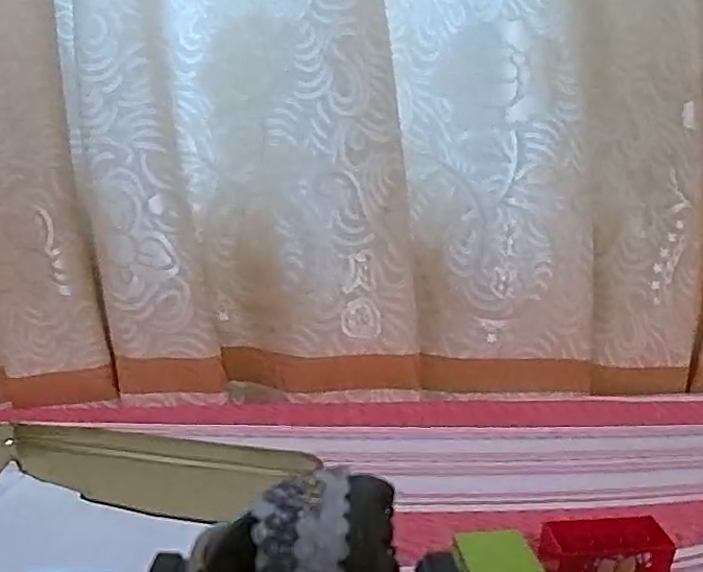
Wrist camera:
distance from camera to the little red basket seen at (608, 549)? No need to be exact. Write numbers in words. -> Twenty-six centimetres.
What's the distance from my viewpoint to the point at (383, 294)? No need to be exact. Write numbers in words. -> Forty-nine centimetres.
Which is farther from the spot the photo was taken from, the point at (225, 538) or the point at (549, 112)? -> The point at (549, 112).
